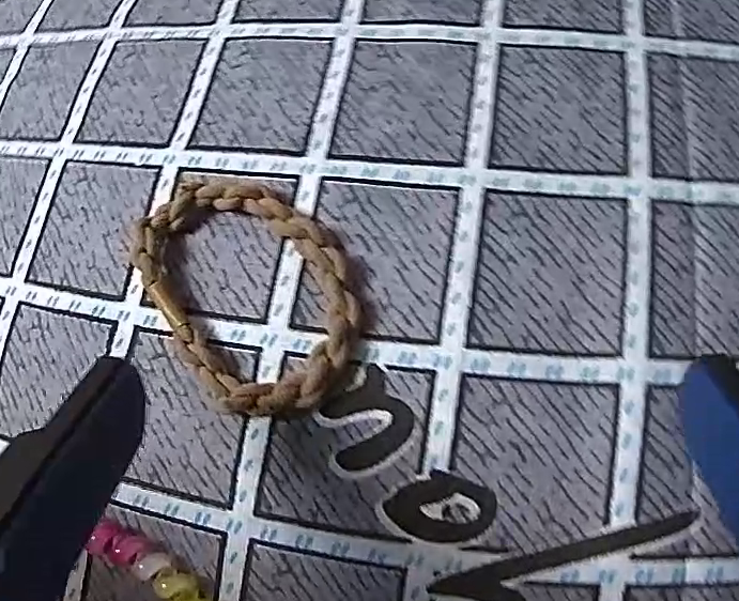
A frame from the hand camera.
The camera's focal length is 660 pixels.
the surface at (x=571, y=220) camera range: 14 cm.
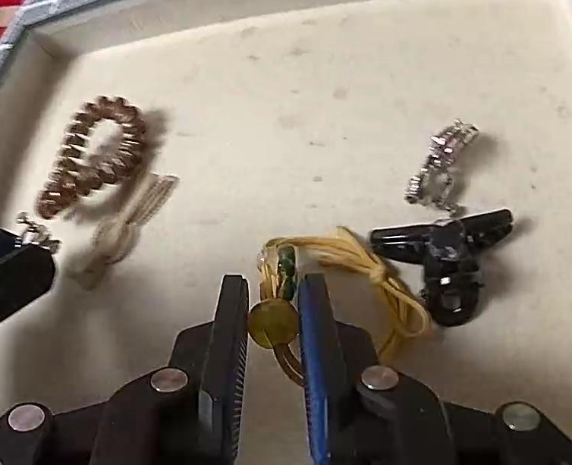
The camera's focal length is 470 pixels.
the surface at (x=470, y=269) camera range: 12 cm.
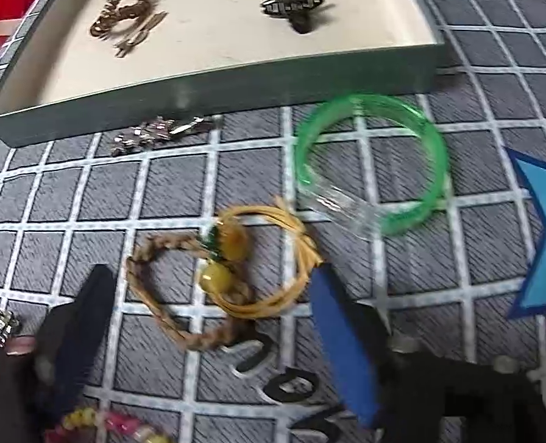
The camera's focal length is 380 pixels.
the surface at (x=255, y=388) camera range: 14 cm.
